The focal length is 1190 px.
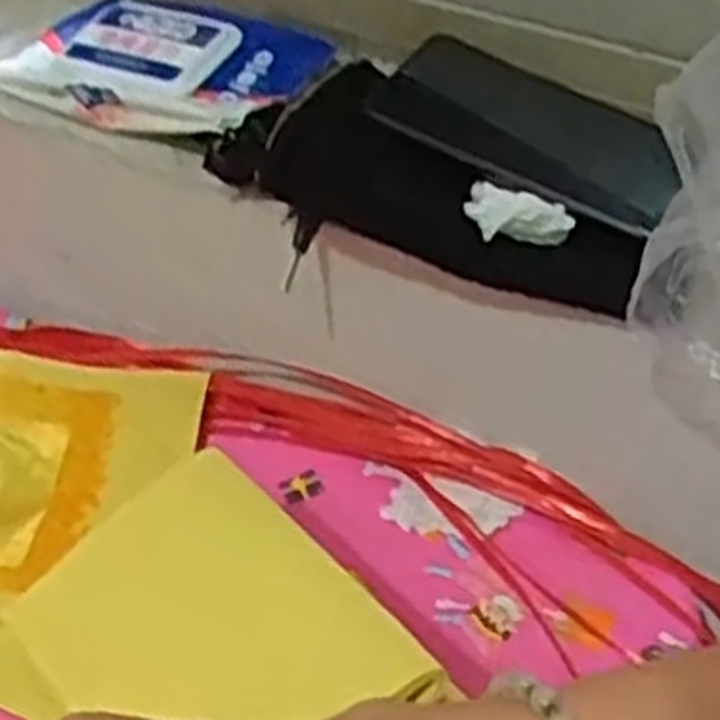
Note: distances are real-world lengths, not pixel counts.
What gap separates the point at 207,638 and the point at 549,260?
0.716ft

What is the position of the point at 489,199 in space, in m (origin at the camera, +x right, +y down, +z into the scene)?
(0.059, -0.072, 0.540)

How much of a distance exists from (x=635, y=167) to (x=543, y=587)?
221 millimetres

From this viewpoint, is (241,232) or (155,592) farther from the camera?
(241,232)

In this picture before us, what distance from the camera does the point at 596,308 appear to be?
1.698ft

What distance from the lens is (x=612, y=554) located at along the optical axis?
0.581 meters

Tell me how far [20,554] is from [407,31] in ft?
1.071

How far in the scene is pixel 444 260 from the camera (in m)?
0.538

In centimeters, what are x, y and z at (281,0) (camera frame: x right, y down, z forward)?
(-4.1, -19.5, 67.1)

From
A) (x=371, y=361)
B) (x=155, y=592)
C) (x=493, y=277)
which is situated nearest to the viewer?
(x=155, y=592)

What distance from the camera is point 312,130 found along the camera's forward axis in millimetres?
545

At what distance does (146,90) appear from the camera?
611 millimetres

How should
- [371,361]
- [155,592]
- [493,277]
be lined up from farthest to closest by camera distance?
[371,361] > [493,277] > [155,592]

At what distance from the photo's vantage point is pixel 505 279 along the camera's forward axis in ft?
1.747

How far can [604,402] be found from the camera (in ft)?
1.818

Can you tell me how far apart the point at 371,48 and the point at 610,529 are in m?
0.288

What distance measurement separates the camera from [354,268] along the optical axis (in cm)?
60.1

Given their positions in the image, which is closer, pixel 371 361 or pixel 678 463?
pixel 678 463

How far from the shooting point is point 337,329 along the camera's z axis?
0.628 meters

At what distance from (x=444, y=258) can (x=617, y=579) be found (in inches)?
7.03

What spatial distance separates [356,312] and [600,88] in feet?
0.539

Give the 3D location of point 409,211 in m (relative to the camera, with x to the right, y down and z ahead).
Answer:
(0.023, -0.066, 0.535)

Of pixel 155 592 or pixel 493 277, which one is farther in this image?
pixel 493 277
